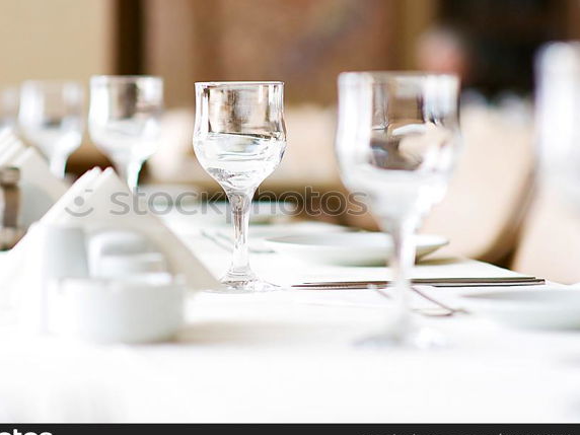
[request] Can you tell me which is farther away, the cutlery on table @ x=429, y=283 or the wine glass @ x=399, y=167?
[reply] The cutlery on table.
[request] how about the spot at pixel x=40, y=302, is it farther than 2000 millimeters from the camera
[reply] No.
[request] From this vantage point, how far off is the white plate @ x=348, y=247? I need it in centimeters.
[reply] 135 centimeters.
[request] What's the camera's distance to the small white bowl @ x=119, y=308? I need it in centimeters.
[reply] 101 centimeters.
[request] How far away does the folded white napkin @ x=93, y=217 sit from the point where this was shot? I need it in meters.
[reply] 1.13 meters.
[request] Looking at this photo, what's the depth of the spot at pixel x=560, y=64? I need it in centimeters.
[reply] 93 centimeters.
